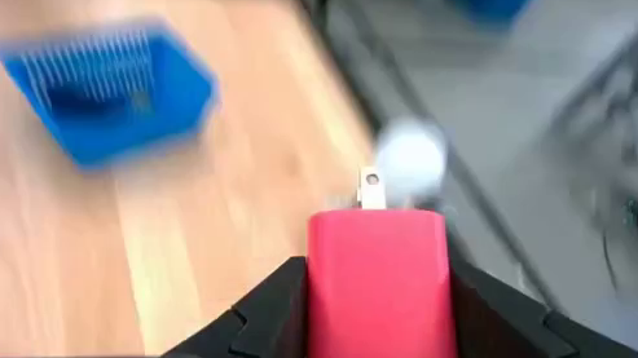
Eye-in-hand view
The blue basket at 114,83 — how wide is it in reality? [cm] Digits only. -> 14.9
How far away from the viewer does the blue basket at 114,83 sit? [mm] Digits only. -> 425
